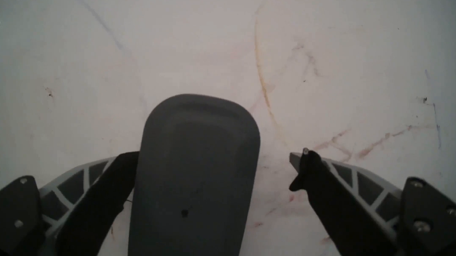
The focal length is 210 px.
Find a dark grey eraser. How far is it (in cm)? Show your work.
Pixel: (193, 203)
Edges: (134, 191), (248, 211)
Apparent size = √((248 − 134)² + (211 − 191)²) = 116 px
Physical size ≈ 5.8 cm
Distance = focal length × physical size ÷ apparent size = 210 × 5.8 ÷ 116 = 10.5 cm
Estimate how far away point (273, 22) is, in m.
0.127
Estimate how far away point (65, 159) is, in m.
0.114
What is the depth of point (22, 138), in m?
0.111
